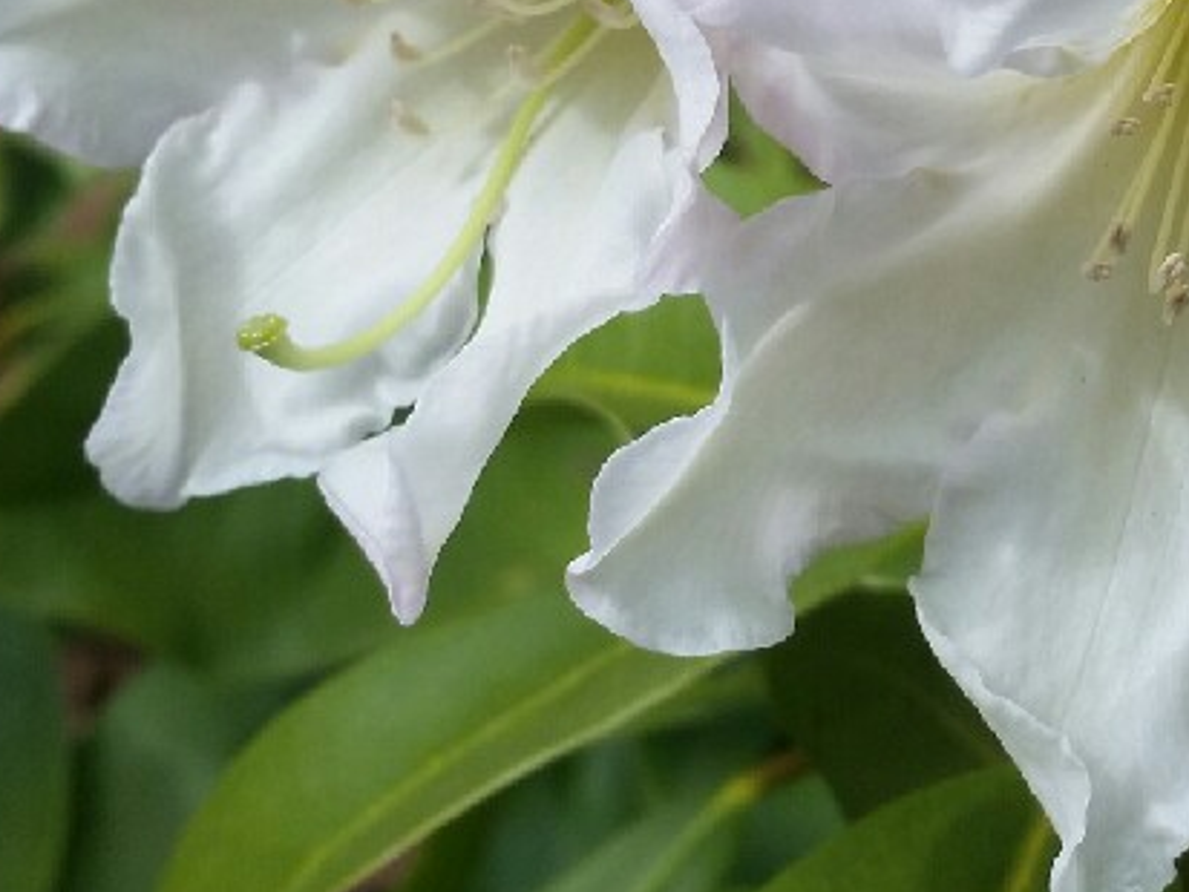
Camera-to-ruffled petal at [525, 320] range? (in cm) 25.0 centimeters.
